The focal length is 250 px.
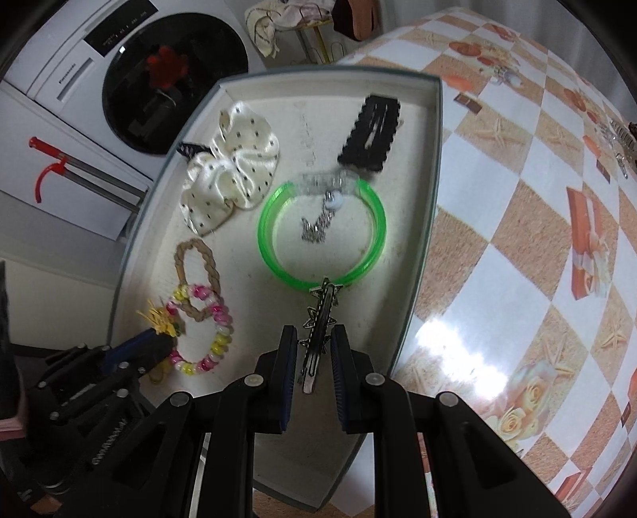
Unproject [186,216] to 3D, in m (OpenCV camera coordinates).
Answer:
(-0.103, -0.045, 0.178)

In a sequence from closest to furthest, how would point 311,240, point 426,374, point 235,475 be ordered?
point 235,475 < point 426,374 < point 311,240

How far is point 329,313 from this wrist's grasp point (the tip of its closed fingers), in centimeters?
1.7

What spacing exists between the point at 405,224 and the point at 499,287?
0.07 meters

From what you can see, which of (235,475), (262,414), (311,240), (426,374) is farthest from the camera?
(311,240)

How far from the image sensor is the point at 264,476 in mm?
126

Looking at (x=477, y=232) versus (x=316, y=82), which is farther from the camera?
(x=316, y=82)

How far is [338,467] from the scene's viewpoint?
11.6 cm

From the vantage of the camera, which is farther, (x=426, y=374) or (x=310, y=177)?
(x=310, y=177)

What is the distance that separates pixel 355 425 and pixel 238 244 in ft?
0.45

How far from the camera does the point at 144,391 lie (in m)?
0.15

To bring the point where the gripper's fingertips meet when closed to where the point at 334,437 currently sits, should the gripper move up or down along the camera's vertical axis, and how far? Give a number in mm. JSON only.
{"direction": "down", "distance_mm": 63}

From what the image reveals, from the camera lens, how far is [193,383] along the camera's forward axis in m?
0.16

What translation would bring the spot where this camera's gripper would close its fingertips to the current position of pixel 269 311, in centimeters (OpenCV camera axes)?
(-2.8, -1.2, 2.0)

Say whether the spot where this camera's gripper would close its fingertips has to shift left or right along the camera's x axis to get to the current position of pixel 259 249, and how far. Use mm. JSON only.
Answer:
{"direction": "left", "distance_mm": 36}

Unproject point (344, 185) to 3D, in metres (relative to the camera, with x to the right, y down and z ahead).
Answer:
(0.020, -0.054, 0.144)

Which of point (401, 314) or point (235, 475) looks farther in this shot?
point (401, 314)

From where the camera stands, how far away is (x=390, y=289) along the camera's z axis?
0.13m

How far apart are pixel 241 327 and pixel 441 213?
14.9 centimetres

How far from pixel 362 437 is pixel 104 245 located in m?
0.92

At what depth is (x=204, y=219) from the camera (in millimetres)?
160

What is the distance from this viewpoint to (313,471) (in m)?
0.12

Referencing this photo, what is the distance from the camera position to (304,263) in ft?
0.49

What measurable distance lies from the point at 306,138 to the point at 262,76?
0.288ft

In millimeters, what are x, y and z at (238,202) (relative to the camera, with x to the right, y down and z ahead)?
(-50, -47, 156)

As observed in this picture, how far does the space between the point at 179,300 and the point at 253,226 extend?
0.267 feet

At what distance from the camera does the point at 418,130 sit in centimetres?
14.8
